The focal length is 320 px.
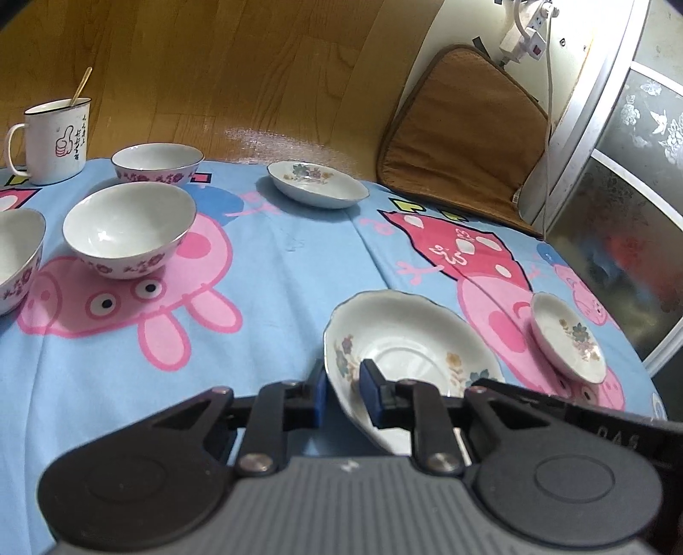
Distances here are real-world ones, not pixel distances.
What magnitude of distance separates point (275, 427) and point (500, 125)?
0.632 meters

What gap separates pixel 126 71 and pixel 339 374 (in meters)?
0.465

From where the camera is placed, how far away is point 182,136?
348mm

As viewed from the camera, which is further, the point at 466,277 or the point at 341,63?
the point at 341,63

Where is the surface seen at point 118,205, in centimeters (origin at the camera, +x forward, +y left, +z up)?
(17.9, 16.7, 6.3)

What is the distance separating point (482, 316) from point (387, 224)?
14.9 cm

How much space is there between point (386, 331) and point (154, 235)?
173mm

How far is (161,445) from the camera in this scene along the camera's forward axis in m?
0.059

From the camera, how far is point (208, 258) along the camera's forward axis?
212mm

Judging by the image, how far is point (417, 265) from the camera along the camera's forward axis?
30.0cm

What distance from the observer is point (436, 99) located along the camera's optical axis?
0.438 meters

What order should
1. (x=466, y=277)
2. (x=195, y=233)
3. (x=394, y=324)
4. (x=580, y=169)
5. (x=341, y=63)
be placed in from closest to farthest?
(x=394, y=324)
(x=195, y=233)
(x=466, y=277)
(x=341, y=63)
(x=580, y=169)

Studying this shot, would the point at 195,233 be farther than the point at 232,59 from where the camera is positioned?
No

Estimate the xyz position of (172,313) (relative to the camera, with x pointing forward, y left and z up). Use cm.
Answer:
(16.7, 10.4, -1.2)

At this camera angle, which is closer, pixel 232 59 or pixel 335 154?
pixel 232 59

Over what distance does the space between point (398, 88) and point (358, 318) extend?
428mm

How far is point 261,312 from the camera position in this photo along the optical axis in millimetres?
191

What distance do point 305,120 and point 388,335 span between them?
38.3 cm

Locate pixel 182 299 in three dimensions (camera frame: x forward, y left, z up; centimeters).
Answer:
(17.7, 10.3, -0.4)

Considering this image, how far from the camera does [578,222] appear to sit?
599 mm

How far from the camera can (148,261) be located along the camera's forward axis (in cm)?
14.9

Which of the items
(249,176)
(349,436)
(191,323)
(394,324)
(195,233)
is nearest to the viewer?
(349,436)

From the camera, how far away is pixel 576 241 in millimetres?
609
